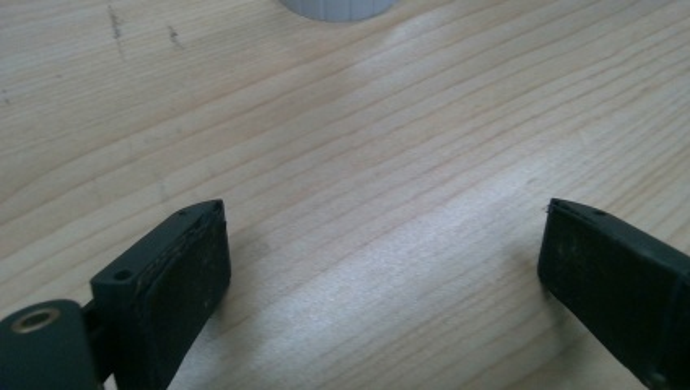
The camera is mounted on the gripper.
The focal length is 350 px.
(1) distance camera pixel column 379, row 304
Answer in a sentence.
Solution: The distance from the camera to pixel column 379, row 304 is 9.5 centimetres.
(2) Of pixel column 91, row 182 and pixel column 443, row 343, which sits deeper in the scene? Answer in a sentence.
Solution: Looking at pixel column 91, row 182 and pixel column 443, row 343, the one further back is pixel column 91, row 182.
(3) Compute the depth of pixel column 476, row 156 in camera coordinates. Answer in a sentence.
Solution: The camera sees pixel column 476, row 156 at a depth of 11.6 centimetres.
